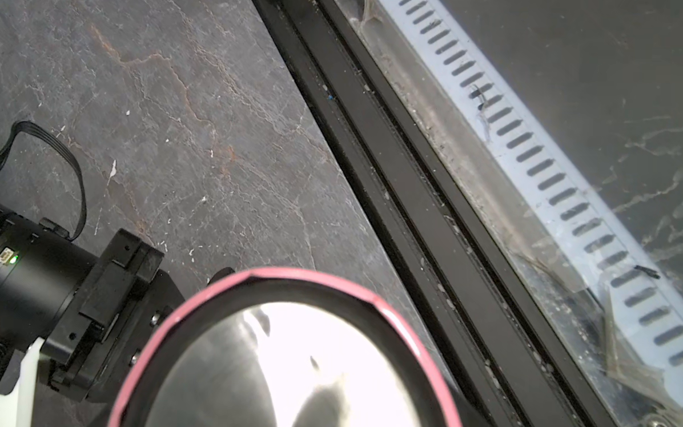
> In this image, is the surface at [166, 34] over 800 mm away from the camera?
No.
> In this image, is the surface at [191, 319] over 50 mm away from the camera?
Yes.
> In this image, is the surface at [224, 121] over 250 mm away from the camera?
Yes.
> In this image, is the surface at [253, 121] over 200 mm away from the camera?
Yes.
> In this image, is the surface at [388, 237] over 400 mm away from the camera?
No.
> In this image, is the surface at [51, 45] over 610 mm away from the camera?
No.
> If I'm looking through this camera, how far away is the surface at [627, 316], in mm?
264 mm.
